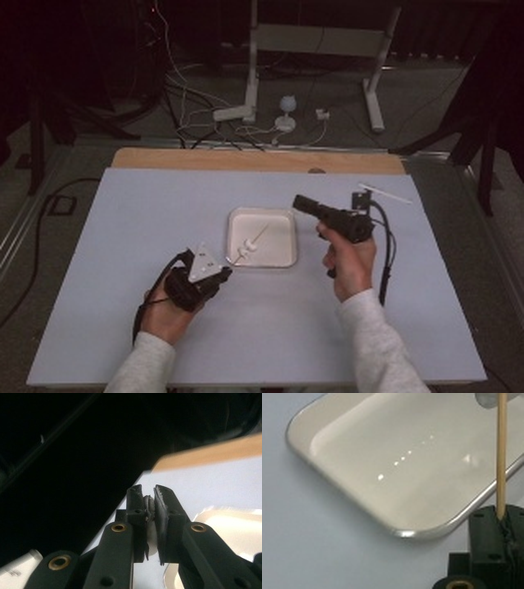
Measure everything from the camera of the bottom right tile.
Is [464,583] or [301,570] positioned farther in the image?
[301,570]

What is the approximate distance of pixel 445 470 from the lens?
213 mm

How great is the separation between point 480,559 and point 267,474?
0.693 feet

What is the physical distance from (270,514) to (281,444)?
6.6 cm

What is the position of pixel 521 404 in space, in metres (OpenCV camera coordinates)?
(0.092, -0.063, 0.231)

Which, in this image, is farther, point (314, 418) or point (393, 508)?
point (314, 418)

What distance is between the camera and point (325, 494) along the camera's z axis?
0.751 feet

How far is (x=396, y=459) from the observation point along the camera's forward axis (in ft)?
0.76

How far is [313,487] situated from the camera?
0.24m

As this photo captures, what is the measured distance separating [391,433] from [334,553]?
0.316 ft

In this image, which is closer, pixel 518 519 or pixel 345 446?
pixel 518 519

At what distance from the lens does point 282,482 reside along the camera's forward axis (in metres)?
0.25

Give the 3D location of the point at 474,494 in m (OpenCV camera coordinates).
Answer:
(0.048, 0.002, 0.194)

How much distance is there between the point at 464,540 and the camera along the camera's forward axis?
7.03 inches

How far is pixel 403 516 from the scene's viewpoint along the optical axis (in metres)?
0.20

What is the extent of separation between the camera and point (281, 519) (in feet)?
0.74

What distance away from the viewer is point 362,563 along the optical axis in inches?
7.42

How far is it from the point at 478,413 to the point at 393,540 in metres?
0.11

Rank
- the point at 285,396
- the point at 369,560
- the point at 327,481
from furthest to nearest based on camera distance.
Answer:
the point at 285,396 > the point at 327,481 > the point at 369,560

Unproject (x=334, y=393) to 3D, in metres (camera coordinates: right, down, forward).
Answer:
(-0.040, -0.070, 0.266)

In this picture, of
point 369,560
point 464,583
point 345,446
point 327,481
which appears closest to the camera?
point 464,583

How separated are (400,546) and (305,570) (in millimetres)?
54
